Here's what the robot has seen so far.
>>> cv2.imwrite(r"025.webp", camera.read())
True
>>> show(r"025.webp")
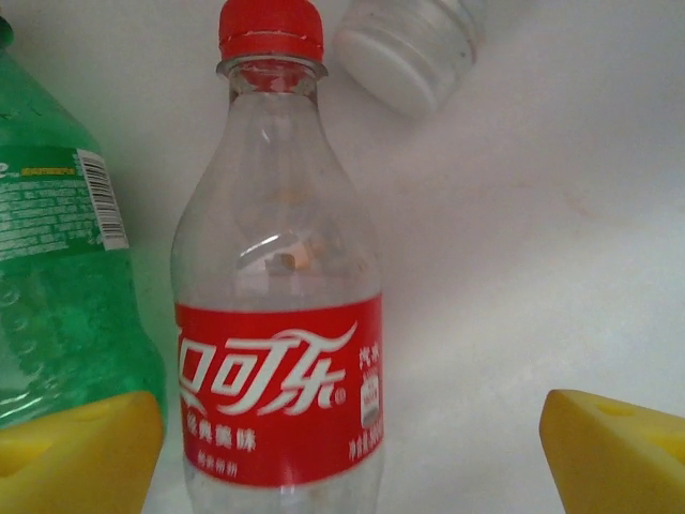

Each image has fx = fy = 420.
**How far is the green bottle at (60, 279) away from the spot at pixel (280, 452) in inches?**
The distance is about 3.0in.

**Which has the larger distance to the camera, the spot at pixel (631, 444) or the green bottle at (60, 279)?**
My answer is the green bottle at (60, 279).

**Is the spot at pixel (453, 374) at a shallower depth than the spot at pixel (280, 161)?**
no

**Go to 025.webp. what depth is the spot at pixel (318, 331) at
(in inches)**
It's 4.1in away.

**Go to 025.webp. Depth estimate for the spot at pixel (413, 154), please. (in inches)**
The camera is 6.2in from the spot at pixel (413, 154).

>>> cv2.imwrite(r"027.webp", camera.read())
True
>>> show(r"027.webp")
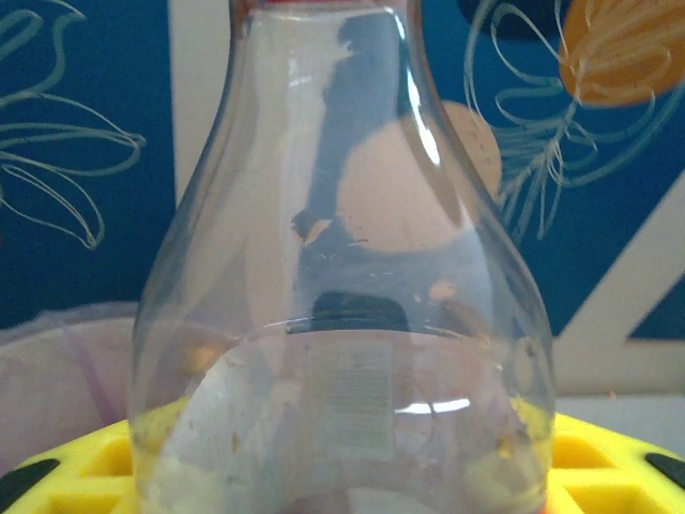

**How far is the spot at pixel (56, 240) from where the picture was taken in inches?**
Its depth is about 15.7in.

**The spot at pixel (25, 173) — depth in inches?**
Around 14.0in.

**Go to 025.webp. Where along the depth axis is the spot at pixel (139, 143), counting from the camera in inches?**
Roughly 6.2in from the viewpoint.

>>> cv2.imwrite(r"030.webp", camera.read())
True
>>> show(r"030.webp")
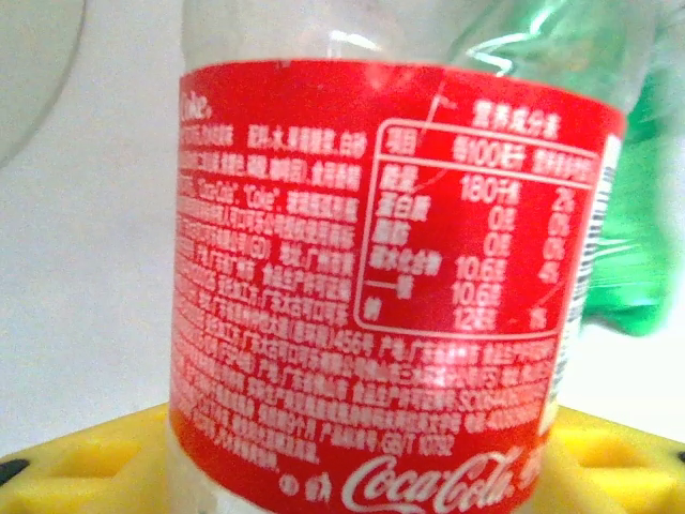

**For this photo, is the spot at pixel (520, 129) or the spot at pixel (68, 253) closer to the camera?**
The spot at pixel (520, 129) is nearer the lens.

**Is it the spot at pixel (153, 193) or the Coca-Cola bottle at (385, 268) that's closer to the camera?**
It's the Coca-Cola bottle at (385, 268).

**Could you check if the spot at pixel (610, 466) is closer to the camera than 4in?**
yes

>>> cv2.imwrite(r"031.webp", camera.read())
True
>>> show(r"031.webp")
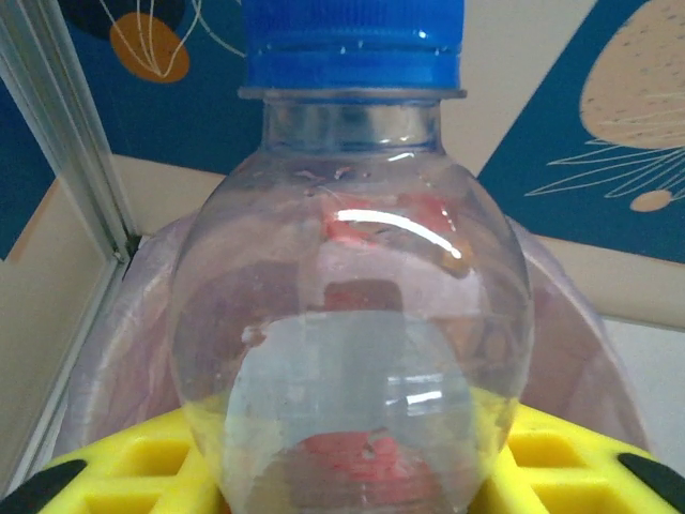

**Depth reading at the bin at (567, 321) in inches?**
9.2in from the camera.

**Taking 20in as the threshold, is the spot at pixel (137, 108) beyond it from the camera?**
no

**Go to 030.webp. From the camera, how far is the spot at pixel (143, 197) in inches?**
I'd say 7.0in.

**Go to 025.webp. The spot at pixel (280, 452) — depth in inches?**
4.1in.

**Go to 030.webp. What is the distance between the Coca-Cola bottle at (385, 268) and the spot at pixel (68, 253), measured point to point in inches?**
I'd say 7.0in.

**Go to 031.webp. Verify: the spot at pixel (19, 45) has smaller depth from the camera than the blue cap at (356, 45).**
no

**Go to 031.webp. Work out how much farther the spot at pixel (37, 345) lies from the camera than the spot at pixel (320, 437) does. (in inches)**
Looks like 14.0in.

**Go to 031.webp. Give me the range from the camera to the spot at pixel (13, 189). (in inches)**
About 13.6in from the camera.

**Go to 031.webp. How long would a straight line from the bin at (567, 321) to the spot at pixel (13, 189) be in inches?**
About 16.7in, straight-line.

